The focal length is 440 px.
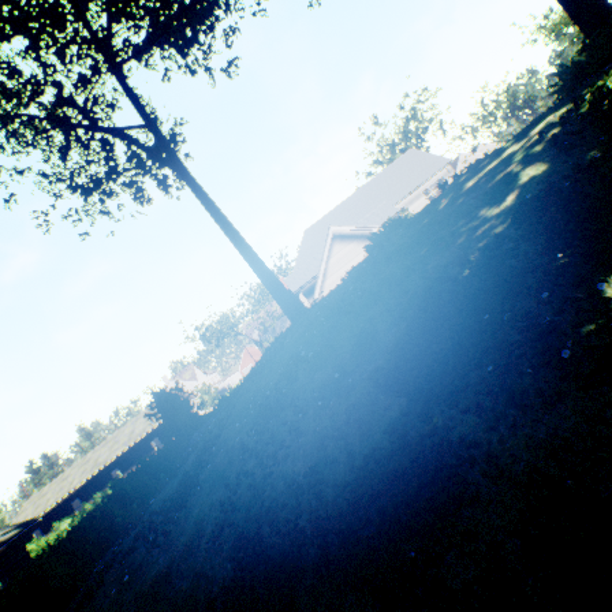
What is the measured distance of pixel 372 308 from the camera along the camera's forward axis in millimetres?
7915

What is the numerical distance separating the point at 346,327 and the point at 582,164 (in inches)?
170

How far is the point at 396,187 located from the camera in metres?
46.4

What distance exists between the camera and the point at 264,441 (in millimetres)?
7603

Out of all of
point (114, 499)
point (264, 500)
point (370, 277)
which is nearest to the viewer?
point (264, 500)

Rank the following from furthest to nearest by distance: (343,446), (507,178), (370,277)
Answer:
(370,277) > (507,178) > (343,446)

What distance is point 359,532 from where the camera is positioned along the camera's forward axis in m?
4.39

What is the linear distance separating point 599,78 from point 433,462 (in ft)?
23.5

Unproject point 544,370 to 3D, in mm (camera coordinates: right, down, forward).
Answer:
(2058, 542, 4105)

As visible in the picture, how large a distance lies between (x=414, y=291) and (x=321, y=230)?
138 feet

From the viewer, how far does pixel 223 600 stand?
5244 mm

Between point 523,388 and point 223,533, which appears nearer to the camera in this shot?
point 523,388

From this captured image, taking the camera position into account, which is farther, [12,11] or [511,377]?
[12,11]

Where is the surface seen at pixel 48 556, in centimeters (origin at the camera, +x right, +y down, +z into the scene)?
(-884, 853, 1498)

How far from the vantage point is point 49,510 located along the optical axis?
143ft

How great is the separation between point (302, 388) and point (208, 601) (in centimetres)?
344

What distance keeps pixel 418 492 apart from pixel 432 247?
454 cm

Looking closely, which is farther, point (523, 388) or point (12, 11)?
point (12, 11)

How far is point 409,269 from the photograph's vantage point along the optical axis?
7.85 meters

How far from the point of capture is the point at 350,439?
18.5 feet

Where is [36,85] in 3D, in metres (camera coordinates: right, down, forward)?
(-12.54, -10.27, 18.41)

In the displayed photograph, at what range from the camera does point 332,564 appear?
14.3 ft

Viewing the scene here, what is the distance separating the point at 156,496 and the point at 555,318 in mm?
12049
